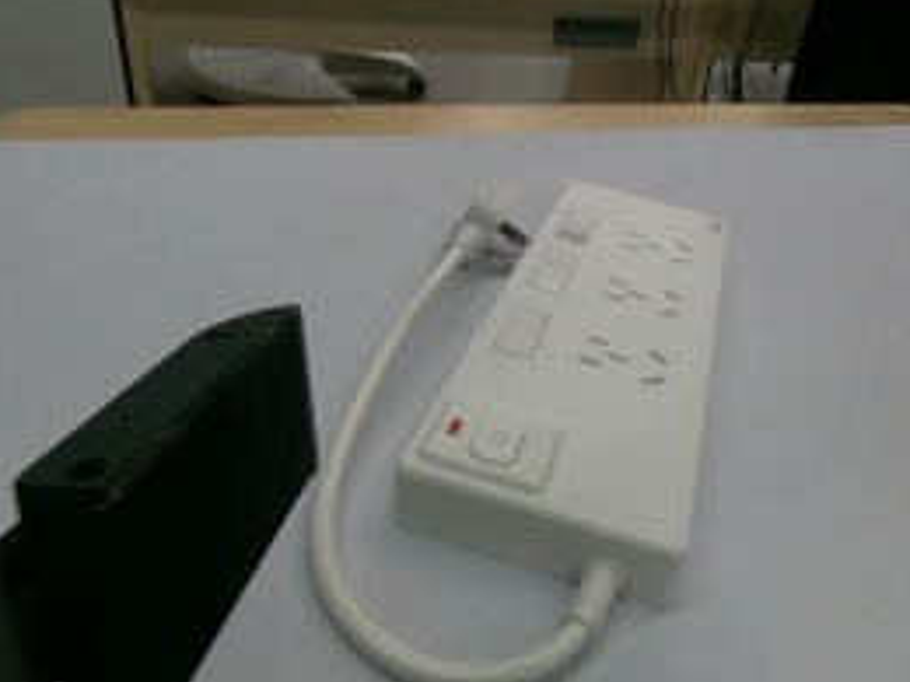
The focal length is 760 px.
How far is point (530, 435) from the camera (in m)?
0.23
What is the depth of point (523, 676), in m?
0.19
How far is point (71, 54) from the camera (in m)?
1.25
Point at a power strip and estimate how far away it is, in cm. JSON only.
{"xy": [547, 466], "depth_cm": 22.5}
